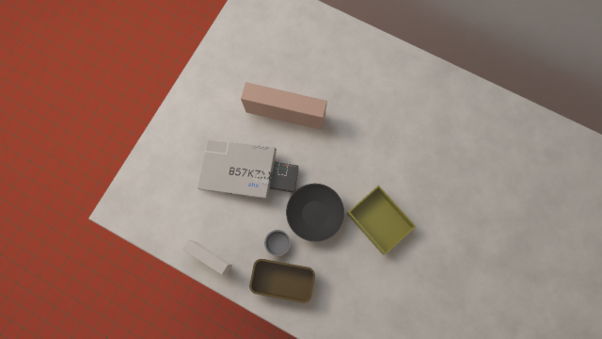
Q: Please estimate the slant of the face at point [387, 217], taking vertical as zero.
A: 90 degrees
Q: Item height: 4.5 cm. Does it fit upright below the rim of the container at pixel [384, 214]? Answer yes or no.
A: no
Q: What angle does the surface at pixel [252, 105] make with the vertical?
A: 1 degree
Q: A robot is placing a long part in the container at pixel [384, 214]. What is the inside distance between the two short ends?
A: 9.9 cm
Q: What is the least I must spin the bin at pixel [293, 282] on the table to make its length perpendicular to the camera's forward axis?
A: 10 degrees
